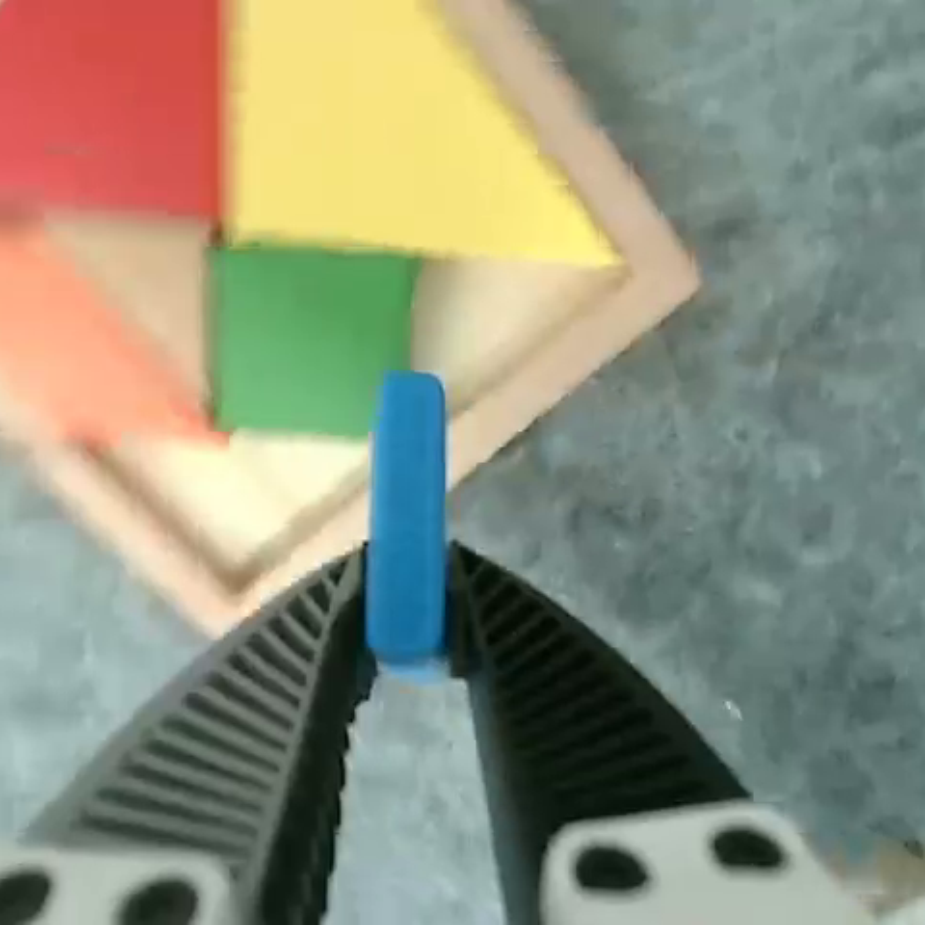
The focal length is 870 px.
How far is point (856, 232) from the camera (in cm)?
16.0
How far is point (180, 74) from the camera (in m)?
0.149
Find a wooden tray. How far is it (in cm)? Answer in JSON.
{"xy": [636, 307], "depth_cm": 15.9}
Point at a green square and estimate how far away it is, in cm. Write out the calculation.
Pixel: (311, 338)
Edges: (212, 336), (409, 345)
Size in the image = sqrt((409 - 212)^2 + (345 - 336)^2) = 197 px
Real size ≈ 3.7 cm
Depth = focal length * real size / size in the image = 870 * 3.7 / 197 = 16.3 cm
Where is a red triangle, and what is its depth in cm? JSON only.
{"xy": [72, 116], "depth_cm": 15.3}
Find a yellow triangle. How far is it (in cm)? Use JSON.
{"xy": [382, 135], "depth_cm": 15.1}
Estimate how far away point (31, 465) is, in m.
0.185
